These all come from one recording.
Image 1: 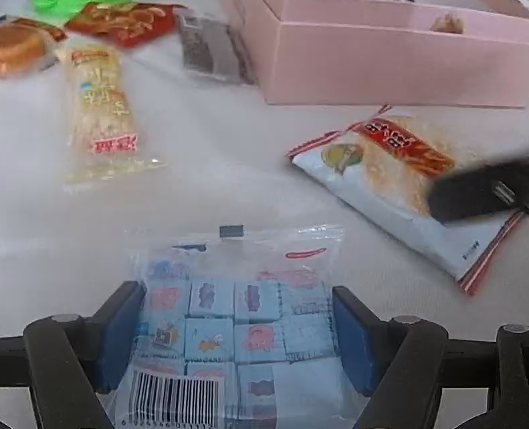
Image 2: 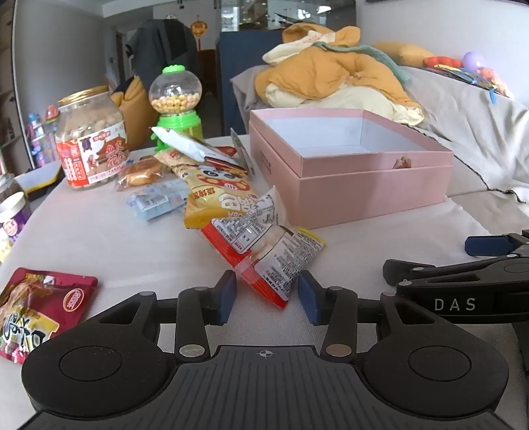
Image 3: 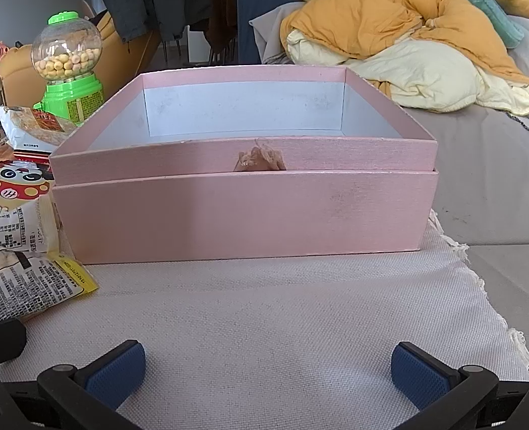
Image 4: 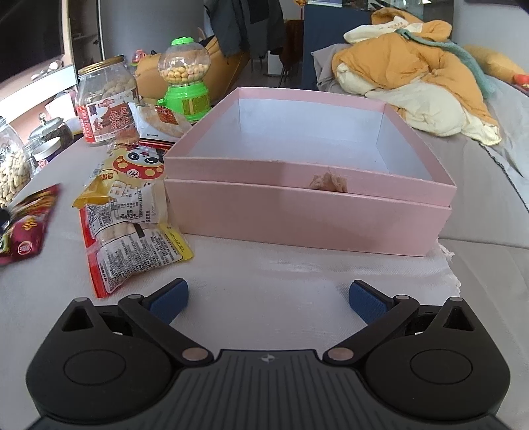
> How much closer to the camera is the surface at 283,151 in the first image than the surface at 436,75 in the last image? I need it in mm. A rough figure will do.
327
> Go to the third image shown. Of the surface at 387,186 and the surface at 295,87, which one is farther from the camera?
surface at 295,87
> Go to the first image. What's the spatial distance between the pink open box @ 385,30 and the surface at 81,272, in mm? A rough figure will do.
208
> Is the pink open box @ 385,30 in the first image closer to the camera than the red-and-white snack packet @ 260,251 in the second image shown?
no
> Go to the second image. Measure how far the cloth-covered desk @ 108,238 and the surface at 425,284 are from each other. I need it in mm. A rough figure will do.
251
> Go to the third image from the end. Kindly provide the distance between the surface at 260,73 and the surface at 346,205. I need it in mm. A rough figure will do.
1236
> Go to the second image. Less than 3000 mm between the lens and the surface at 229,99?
yes
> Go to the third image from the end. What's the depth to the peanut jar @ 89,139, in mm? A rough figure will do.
265
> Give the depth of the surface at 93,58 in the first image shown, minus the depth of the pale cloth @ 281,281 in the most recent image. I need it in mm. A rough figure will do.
96
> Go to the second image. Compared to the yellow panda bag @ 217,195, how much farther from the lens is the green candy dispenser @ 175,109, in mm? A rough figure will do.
156
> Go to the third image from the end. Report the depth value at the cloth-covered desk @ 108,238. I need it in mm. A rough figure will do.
206
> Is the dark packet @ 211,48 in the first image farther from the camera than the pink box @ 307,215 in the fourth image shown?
yes
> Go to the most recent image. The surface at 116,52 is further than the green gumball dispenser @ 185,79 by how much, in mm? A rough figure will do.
1665
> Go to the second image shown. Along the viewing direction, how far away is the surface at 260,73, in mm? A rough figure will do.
1185
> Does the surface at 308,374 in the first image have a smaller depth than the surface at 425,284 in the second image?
no
